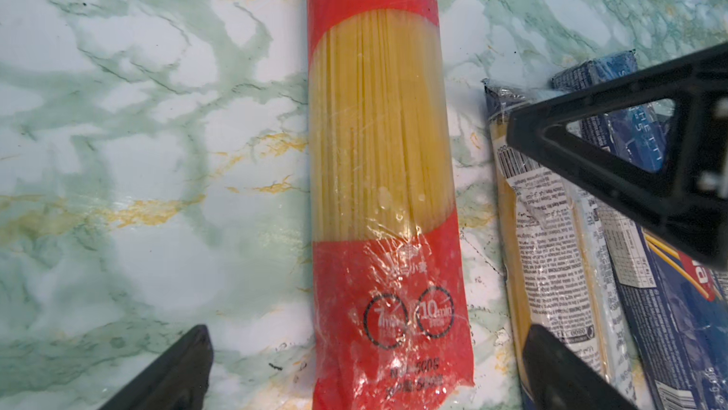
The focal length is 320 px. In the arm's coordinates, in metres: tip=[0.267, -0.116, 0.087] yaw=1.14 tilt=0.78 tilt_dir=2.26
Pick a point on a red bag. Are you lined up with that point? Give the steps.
Red bag: at (378, 140)
Going straight down, the gripper lands at: (309, 301)
Gap right in the picture ~ 0.027 m
Gap up in the picture ~ 0.072 m
Picture right, in the arm's axes = (cos(yaw), sin(yaw)) = (cos(1.14), sin(1.14)) = (0.418, 0.909)
Picture up, in the arm's axes = (-sin(yaw), cos(yaw)) = (-0.909, 0.418)
Move = gap right * picture right + gap up * picture up = 0.027 * (0.418, 0.909) + 0.072 * (-0.909, 0.418) = (-0.054, 0.055) m
Goal = tip + move = (0.267, -0.116) + (-0.054, 0.055) = (0.213, -0.061) m
Length of the move = sqrt((-0.054)**2 + 0.055**2) = 0.077 m
Lined up (within 0.02 m)? 0.077 >= 0.02, so no
